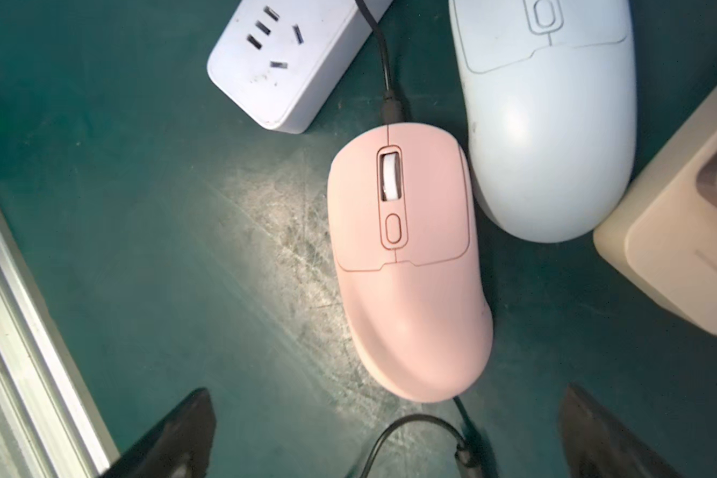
Q1. Would a person facing the camera see the blue mouse near (545, 100) to the right of the pink mouse near (406, 264)?
A1. no

Q2. Would the blue mouse near (545, 100) survive a crop that discards the left half of the image?
A2. yes

Q3. Suppose the image is mirrored top-to-bottom; is the pink mouse near (406, 264) then positioned lower in it than the blue mouse near (545, 100)?
A3. no

